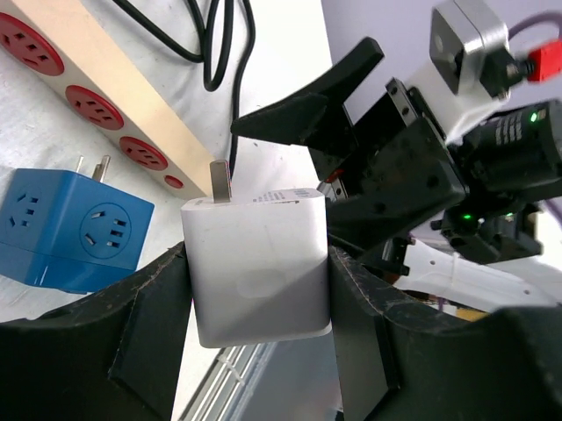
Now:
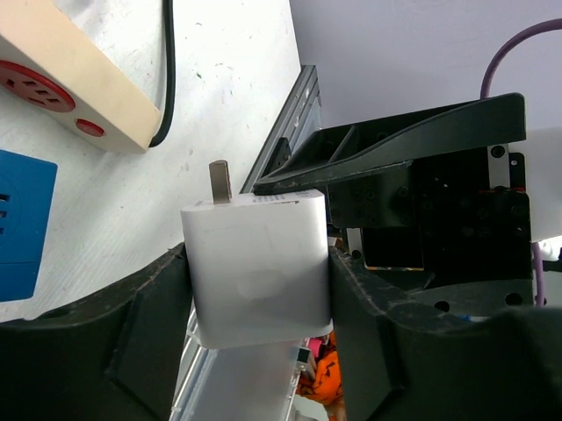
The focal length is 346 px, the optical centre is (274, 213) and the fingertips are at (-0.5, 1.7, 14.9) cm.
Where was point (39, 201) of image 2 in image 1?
[141, 228]
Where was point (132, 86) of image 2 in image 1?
[205, 151]
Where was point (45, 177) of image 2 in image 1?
[145, 212]
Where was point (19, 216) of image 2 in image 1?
[129, 237]
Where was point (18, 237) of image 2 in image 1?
[126, 251]
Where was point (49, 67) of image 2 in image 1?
[153, 138]
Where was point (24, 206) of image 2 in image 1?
[132, 230]
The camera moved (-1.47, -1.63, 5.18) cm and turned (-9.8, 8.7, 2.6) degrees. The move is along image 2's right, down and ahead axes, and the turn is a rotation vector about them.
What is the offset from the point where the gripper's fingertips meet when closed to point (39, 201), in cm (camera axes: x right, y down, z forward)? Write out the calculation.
In image 1: (141, 228)
Lens distortion: small
Corrected for the turn = (141, 228) rotated by (9.8, -8.7, -2.6) degrees = (75, 175)
Parallax in x = 75 - 39 = 36 px
Pixels from centre = 75 - 274 = -199 px
Depth = (focal length * move right - pixels from centre * move ahead) / parallax = (346 * (-1.47) - (-199) * 5.18) / 36 = (-508.62 - (-1030.82)) / 36 = 522.2 / 36 = 14.5 cm
Right of the camera ~ -10.0 cm
Down from the camera ~ -0.5 cm
Offset = (right, down, depth) - fingertips = (-10.0, -0.5, 14.5) - (-0.5, 1.7, 14.9) = (-9.5, -2.2, -0.4) cm
Between the fingers? no
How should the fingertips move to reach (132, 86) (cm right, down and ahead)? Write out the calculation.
In image 1: (205, 151)
Lens distortion: small
Corrected for the turn = (205, 151) rotated by (9.8, -8.7, -2.6) degrees = (139, 88)
Parallax in x = 139 - 132 = 7 px, too small to triangulate
Depth ~ 19.7 cm
Right of the camera = (x - centre x) * depth / focal length = (132 - 274) * 19.7 / 346 = -8.1 cm
Down from the camera = (y - centre y) * depth / focal length = (86 - 213) * 19.7 / 346 = -7.2 cm
Offset = (right, down, depth) - fingertips = (-8.1, -7.2, 19.7) - (-0.5, 1.7, 14.9) = (-7.6, -8.9, 4.8) cm
Between the fingers? no
